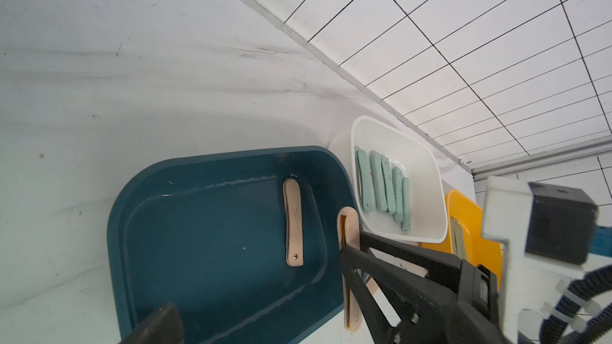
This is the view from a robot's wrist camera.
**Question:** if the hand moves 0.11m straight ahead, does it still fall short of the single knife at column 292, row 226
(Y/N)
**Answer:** Y

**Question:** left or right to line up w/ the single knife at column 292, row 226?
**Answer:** left

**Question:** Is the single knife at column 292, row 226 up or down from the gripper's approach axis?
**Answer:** down

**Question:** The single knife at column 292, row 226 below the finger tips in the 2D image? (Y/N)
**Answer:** N

